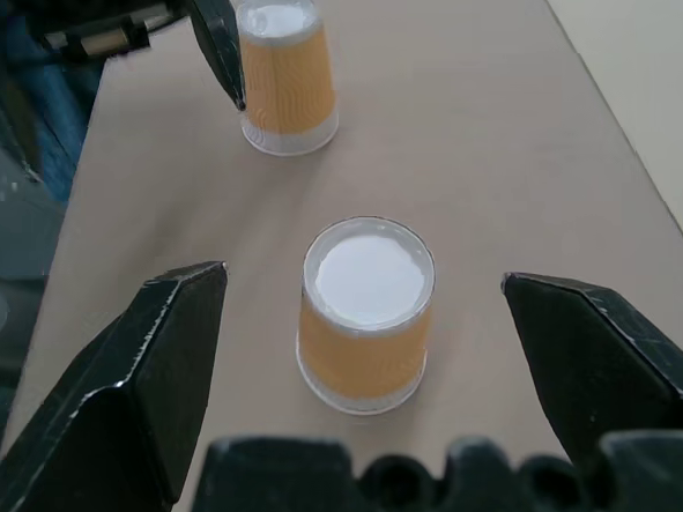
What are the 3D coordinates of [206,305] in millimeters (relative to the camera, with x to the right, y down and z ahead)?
(-25, 9, 86)

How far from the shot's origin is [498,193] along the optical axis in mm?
303

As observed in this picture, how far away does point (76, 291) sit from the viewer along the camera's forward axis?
0.857 feet

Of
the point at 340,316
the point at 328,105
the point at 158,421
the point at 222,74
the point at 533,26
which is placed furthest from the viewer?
the point at 533,26

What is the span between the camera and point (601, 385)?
0.071 m

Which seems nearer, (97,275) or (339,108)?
(97,275)

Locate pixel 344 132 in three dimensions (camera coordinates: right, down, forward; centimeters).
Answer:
(0.2, -8.9, 32.7)

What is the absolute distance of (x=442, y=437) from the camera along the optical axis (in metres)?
0.223

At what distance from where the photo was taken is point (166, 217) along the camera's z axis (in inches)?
11.30

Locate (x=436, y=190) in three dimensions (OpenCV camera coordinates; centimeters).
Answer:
(6.2, -4.4, 30.3)

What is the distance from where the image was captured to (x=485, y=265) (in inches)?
10.76

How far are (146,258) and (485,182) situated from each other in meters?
0.223

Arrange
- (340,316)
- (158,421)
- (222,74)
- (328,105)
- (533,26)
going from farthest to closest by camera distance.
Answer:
1. (533,26)
2. (328,105)
3. (222,74)
4. (340,316)
5. (158,421)

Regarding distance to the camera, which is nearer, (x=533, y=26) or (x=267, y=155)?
(x=267, y=155)

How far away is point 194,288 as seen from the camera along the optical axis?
0.080 meters

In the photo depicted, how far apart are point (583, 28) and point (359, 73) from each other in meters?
0.209

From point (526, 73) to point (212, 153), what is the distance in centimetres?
25.6

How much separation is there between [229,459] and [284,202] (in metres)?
0.254

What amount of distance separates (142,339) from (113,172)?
0.280 m

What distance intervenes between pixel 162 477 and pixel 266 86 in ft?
0.787

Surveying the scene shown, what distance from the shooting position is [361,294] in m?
0.170

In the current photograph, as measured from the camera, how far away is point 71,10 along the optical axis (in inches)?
7.10

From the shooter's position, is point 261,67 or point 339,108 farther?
point 339,108
